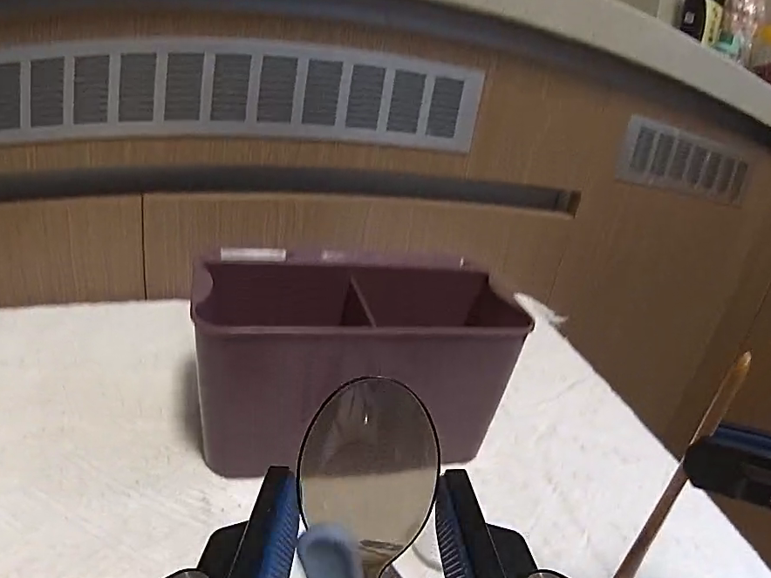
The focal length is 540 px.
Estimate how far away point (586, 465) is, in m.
0.357
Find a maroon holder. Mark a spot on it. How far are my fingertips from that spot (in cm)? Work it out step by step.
Where the fingertips would meet: pixel (362, 480), depth: about 13.1 cm
Maroon holder: pixel (340, 307), depth: about 33.9 cm
Forward = object depth - fingertip depth = 33.9 - 13.1 = 20.8 cm
Right of the fingertips: about -1.4 cm
Down from the fingertips: about -5.6 cm
Distance = sqrt(forward^2 + right^2 + down^2) = sqrt(20.8^2 + (-1.4)^2 + (-5.6)^2) = 21.6 cm
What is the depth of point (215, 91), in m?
0.382
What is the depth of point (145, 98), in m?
0.367
